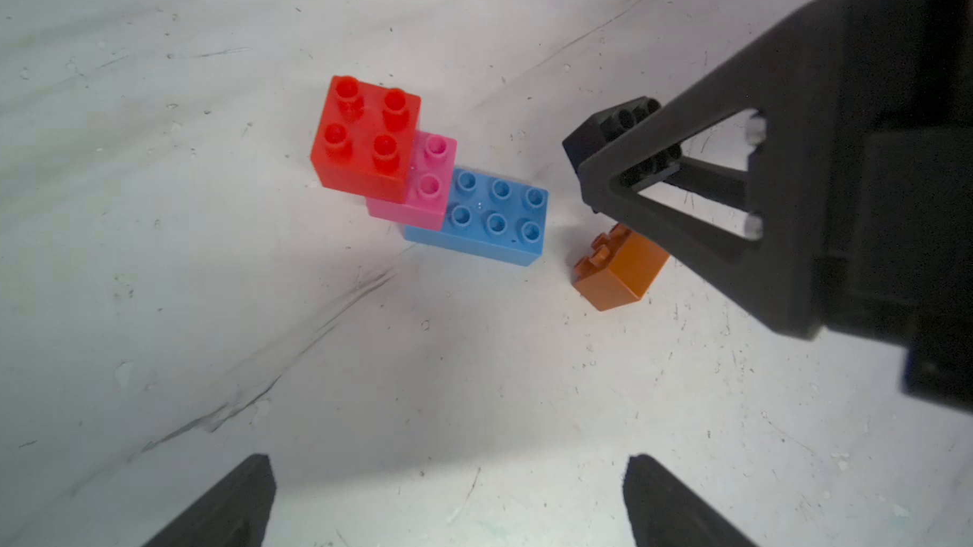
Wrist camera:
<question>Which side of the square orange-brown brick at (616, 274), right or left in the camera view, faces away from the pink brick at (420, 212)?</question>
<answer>right</answer>
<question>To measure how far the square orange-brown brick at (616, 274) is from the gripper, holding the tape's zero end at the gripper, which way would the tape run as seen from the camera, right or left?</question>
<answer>right</answer>
